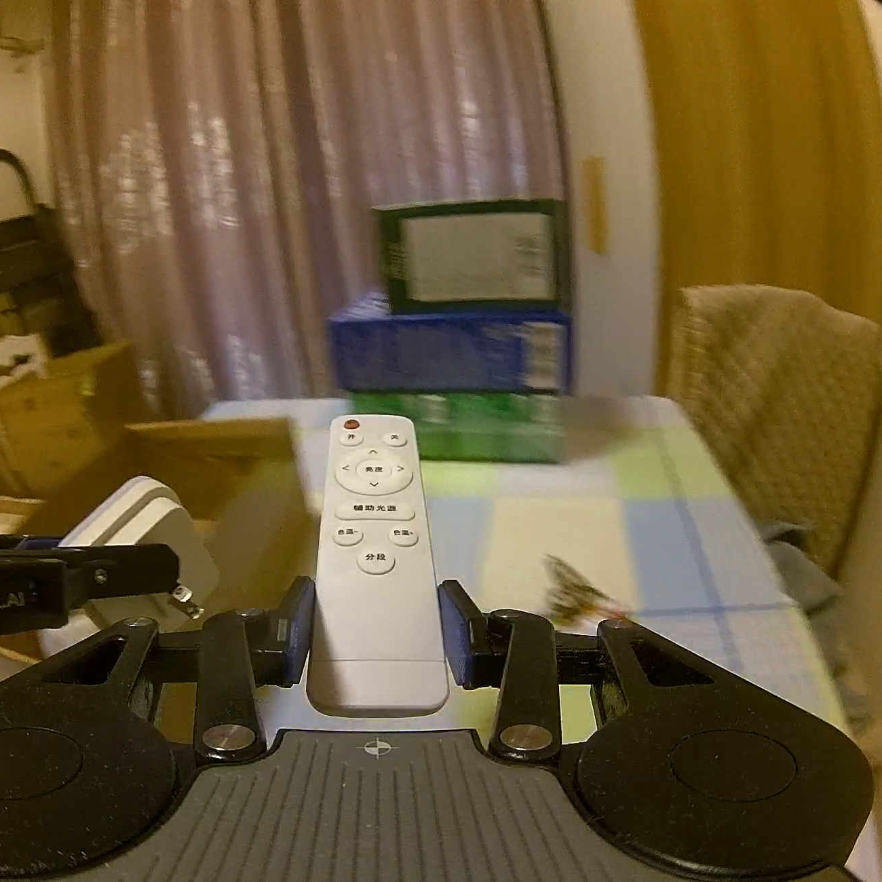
How wide is the white remote control where the fingers would close on it in cm? Round it. Say it as you would aloud. Three centimetres
When you look at this picture and think about how far things are from the camera, which would you say is nearer, the beige cover or the white remote control? The white remote control
In three-dimensional space, how far apart are the white remote control at (376, 650) and the beige cover at (771, 372) in cm? Round it. Say it as you would aloud. Seventy-nine centimetres
